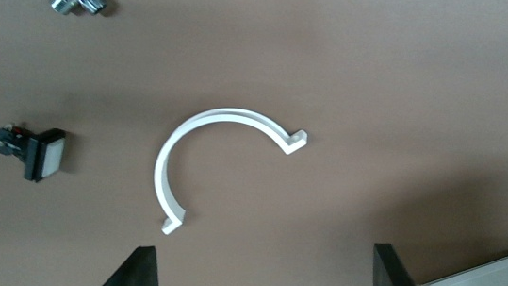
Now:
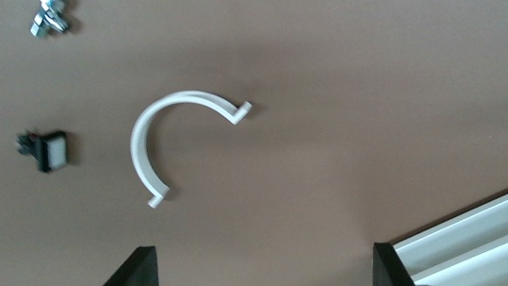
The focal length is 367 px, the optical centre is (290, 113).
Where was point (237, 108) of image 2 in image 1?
[290, 135]
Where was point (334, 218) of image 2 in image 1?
[360, 258]
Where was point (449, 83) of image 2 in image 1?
[504, 140]
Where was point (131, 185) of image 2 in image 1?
[139, 203]
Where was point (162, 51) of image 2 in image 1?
[215, 58]
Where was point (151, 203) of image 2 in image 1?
[164, 228]
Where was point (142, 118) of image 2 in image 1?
[176, 133]
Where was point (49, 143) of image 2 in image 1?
[48, 146]
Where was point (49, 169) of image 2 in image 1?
[39, 177]
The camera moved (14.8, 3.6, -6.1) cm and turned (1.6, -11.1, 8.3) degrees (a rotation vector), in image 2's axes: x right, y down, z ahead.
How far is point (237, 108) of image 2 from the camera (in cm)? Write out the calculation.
In image 1: (290, 135)
Lens distortion: small
Corrected for the turn = (290, 135) rotated by (-1.6, 11.1, -8.3) degrees = (366, 140)
Parallax in x = 366 - 237 = 129 px
Pixels from centre = 366 - 290 = 76 px
Depth = (focal length × move right - pixels from centre × move ahead) / parallax = (367 × 14.8 - 76 × (-6.1)) / 129 = (5431.6 - (-463.6)) / 129 = 5895.2 / 129 = 45.7 cm
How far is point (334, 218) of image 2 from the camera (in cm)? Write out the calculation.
In image 1: (360, 258)
Lens distortion: small
Corrected for the turn = (360, 258) rotated by (-1.6, 11.1, -8.3) degrees = (462, 262)
Parallax in x = 462 - 334 = 128 px
Pixels from centre = 462 - 290 = 172 px
Depth = (focal length × move right - pixels from centre × move ahead) / parallax = (367 × 14.8 - 172 × (-6.1)) / 128 = (5431.6 - (-1049.2)) / 128 = 6480.8 / 128 = 50.6 cm
